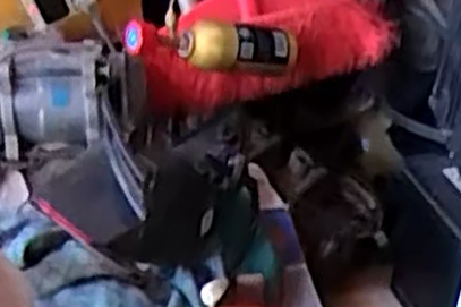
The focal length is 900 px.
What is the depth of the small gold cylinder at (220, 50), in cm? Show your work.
Edge pixels: (122, 41), (297, 50)
Physical size ≈ 20.6 cm
Size in pixels = √((297 - 122)² + (50 - 41)²) = 175 px
Distance = focal length × physical size / size in pixels = 900 × 20.6 / 175 = 105.9 cm
